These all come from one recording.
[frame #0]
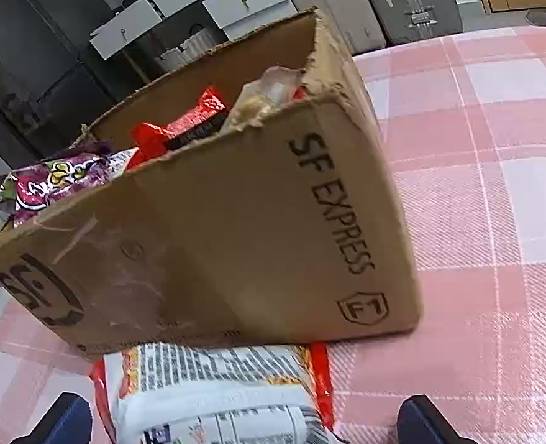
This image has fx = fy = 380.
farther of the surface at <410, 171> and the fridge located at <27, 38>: the fridge located at <27, 38>
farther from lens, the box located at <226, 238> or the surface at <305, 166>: the box located at <226, 238>
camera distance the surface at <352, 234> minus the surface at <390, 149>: -15.0 centimetres
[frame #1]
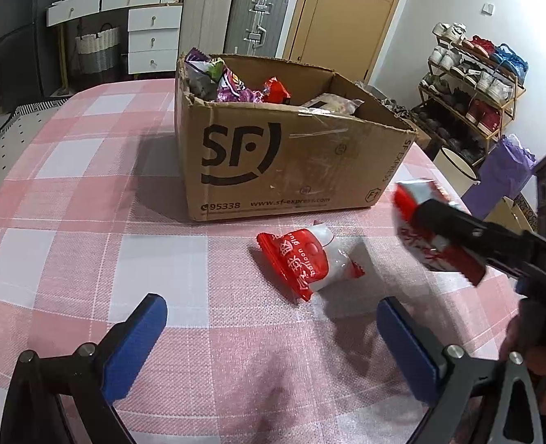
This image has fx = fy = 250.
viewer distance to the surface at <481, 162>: 146.2 centimetres
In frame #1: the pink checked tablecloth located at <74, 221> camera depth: 21.1 centimetres
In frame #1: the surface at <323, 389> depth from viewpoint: 15.3 centimetres
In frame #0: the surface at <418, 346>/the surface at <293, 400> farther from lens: the surface at <418, 346>
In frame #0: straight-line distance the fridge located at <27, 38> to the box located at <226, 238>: 271.0 centimetres
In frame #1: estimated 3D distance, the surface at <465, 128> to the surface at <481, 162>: 39.4 centimetres
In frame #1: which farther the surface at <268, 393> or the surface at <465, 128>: the surface at <465, 128>
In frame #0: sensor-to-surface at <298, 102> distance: 9.3 centimetres
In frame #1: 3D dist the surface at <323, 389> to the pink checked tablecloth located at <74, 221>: 28.9 centimetres
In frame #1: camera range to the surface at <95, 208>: 23.0 centimetres
